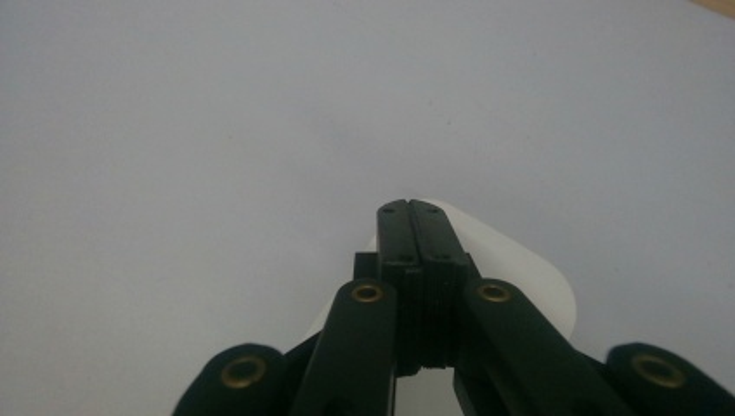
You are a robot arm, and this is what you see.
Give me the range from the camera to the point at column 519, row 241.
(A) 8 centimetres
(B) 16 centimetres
(B) 16 centimetres

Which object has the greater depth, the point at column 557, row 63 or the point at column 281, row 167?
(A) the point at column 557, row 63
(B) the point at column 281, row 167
(A) the point at column 557, row 63

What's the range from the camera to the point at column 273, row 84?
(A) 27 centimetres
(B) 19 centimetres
(B) 19 centimetres

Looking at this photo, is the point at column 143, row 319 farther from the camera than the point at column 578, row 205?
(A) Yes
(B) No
(B) No

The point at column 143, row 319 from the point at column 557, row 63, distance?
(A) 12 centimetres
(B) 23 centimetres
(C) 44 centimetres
(B) 23 centimetres

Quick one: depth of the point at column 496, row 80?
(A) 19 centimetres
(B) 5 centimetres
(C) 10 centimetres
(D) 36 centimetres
(A) 19 centimetres

